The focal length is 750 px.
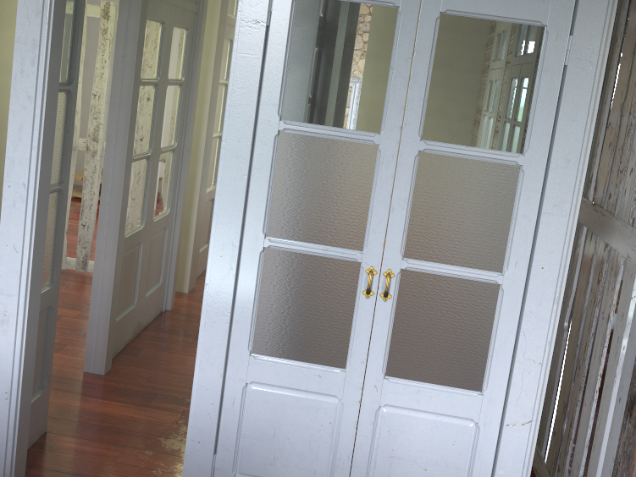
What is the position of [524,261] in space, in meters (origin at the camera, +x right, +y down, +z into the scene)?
(0.73, 0.08, 2.65)

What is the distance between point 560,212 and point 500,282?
0.32 metres

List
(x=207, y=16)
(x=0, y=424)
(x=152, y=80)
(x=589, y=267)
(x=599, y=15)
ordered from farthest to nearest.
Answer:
(x=207, y=16) → (x=152, y=80) → (x=589, y=267) → (x=0, y=424) → (x=599, y=15)

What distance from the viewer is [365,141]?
2636 millimetres

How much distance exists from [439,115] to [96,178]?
12.5 ft

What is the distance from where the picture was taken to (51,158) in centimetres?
288

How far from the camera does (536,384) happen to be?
273 cm

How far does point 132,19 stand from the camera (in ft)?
12.5

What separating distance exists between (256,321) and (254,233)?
0.34m

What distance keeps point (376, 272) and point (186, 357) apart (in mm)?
2235

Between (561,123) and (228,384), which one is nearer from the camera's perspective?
(561,123)

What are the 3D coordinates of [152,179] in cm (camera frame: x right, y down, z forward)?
(-102, -36, 462)

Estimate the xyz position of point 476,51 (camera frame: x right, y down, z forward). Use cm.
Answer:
(55, -65, 254)

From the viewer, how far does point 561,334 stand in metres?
3.61

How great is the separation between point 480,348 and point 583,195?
3.93 ft

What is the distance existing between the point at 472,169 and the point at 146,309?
2946mm

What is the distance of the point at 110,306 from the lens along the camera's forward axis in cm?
414

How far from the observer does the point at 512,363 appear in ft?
9.04

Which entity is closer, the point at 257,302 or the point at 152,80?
the point at 257,302

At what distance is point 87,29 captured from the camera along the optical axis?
9062mm

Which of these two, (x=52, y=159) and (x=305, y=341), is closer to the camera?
(x=305, y=341)

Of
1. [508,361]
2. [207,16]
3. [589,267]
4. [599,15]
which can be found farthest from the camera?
[207,16]

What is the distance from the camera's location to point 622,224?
289 cm
